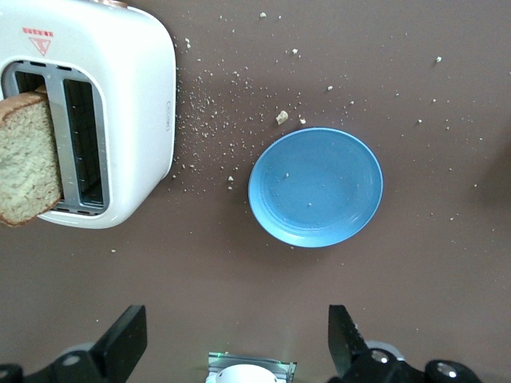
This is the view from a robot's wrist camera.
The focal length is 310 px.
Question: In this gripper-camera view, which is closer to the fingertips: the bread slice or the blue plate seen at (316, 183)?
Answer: the bread slice

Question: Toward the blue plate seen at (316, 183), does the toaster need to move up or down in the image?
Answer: down

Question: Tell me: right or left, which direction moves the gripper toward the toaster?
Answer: left

